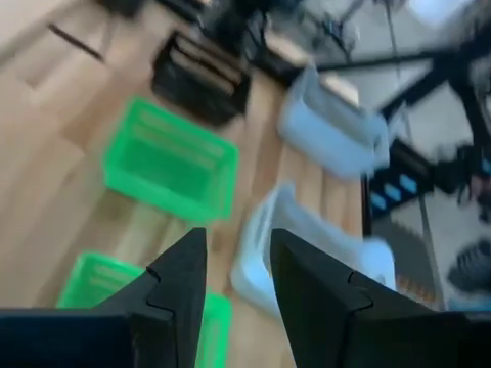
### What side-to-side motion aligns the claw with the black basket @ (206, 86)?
2.4 cm to the left

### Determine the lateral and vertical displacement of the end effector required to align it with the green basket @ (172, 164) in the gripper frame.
6.8 cm to the left, 6.9 cm down

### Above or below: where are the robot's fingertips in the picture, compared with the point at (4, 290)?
above

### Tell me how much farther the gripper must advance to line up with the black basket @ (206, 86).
43.7 cm

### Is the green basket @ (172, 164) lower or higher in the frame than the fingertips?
higher

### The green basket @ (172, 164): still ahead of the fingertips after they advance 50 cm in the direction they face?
no

